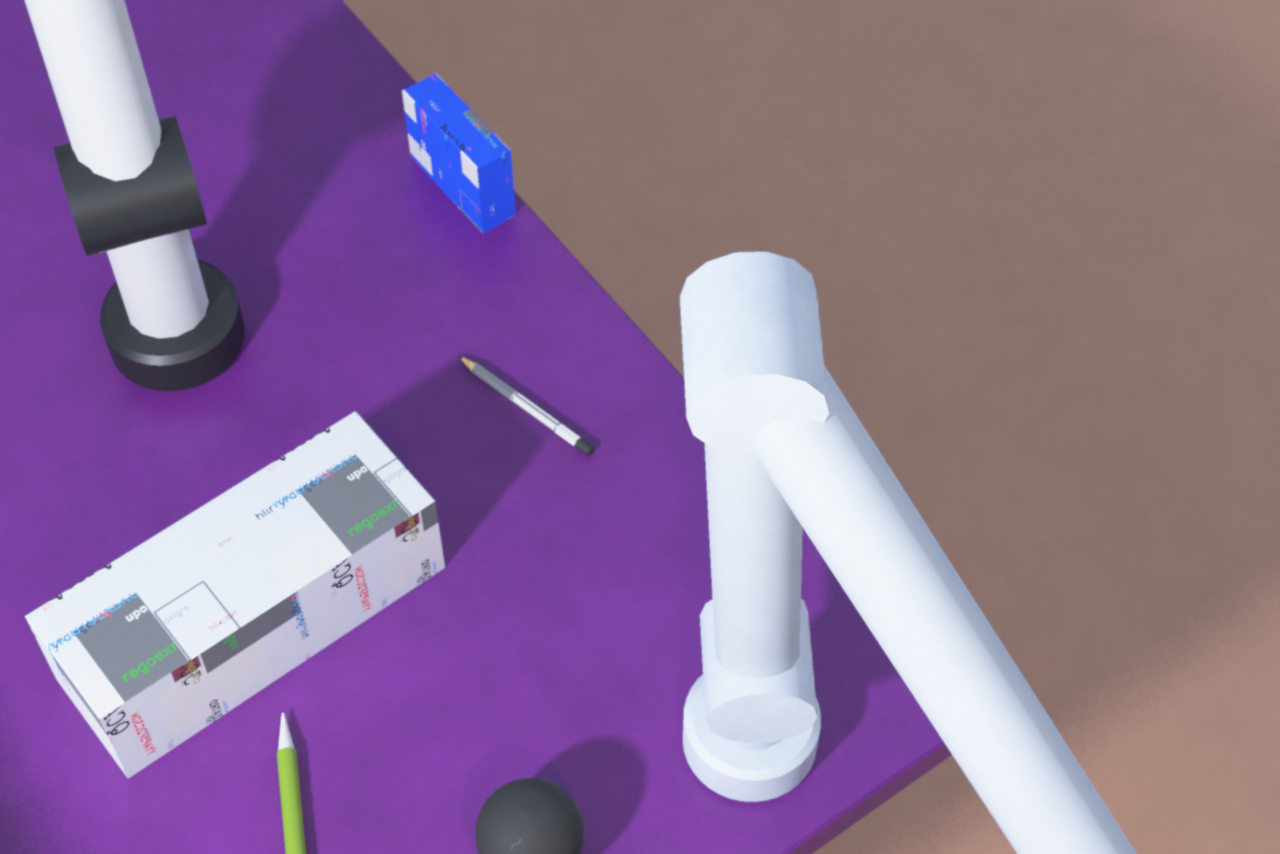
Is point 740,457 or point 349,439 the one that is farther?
point 349,439

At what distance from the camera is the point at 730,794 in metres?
1.098

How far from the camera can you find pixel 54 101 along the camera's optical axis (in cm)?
139.3

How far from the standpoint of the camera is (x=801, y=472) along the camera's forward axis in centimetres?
82.1

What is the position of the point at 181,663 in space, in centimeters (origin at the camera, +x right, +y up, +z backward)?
(-23.9, -12.3, -106.9)

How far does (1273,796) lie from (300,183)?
120.3 cm

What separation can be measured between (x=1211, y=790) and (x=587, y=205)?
98.2 centimetres

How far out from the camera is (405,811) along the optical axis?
1.102 meters

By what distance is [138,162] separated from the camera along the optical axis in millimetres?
1126

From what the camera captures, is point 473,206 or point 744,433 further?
point 473,206

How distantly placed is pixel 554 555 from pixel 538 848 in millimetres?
208

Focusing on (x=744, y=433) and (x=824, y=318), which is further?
(x=824, y=318)

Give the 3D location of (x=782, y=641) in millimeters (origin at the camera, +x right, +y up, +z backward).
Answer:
(69, -104, -993)

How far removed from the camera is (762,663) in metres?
1.004

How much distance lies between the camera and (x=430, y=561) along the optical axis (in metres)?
1.170

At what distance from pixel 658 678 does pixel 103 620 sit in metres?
0.303

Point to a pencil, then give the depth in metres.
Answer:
[530, 407], 1.243 metres

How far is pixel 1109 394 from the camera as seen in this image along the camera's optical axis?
7.539 ft
